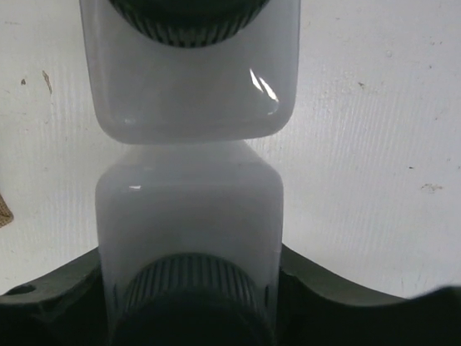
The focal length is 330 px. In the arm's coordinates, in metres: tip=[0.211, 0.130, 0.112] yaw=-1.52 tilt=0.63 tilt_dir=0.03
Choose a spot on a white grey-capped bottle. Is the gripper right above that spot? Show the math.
White grey-capped bottle: at (189, 211)
Going straight down, the gripper lands at: (193, 231)
Gap right in the picture: about -0.001 m
Gap up in the picture: about 0.031 m
Picture right, in the arm's axes = (cos(yaw), sin(yaw)) = (cos(-1.52), sin(-1.52)) = (0.051, -0.999)
Picture up, in the arm's axes = (-sin(yaw), cos(yaw)) = (0.999, 0.051)
Move = gap right * picture right + gap up * picture up = -0.001 * (0.051, -0.999) + 0.031 * (0.999, 0.051) = (0.031, 0.003) m
Target = tip + move = (0.211, 0.130) + (0.031, 0.003) = (0.242, 0.133) m
Distance to move = sqrt(0.031^2 + 0.003^2) = 0.031 m
Lined up (within 0.02 m)? 0.031 >= 0.02, so no
